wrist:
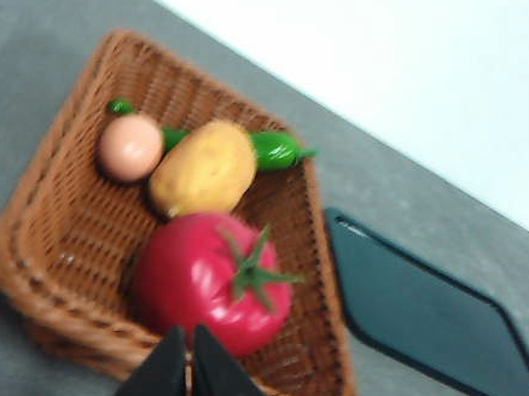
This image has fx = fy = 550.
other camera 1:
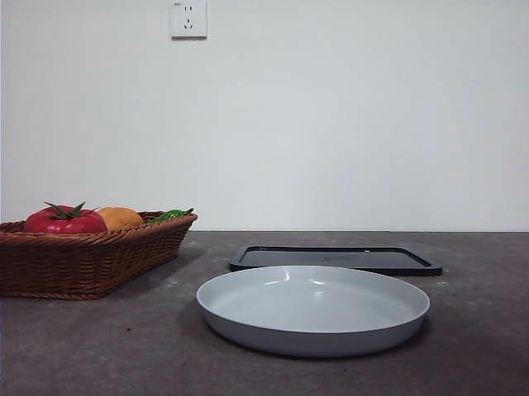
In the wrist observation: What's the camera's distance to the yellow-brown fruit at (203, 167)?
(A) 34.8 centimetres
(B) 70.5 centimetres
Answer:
A
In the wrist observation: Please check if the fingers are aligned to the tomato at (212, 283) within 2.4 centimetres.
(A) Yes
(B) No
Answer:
B
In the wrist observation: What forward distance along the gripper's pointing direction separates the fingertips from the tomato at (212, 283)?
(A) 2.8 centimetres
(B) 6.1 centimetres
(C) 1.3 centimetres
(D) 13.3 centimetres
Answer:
D
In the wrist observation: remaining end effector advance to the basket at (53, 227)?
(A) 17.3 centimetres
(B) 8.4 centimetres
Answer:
A
